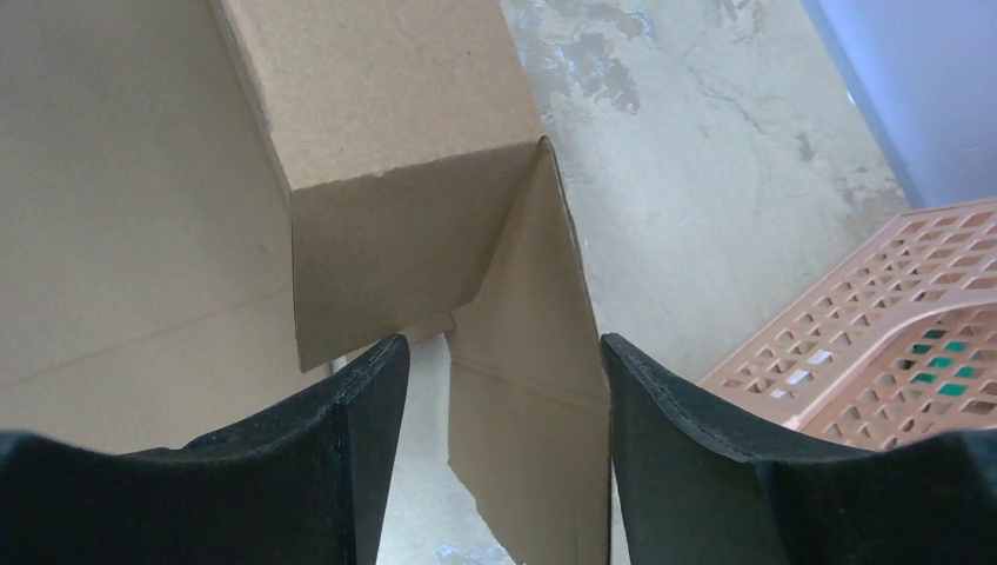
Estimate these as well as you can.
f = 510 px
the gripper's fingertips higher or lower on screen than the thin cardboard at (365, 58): Lower.
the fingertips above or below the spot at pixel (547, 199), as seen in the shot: Below.
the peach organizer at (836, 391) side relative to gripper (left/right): Right.
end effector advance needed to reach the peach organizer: 5 centimeters.
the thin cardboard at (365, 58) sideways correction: 3 centimeters left.
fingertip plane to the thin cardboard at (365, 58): 4 centimeters.
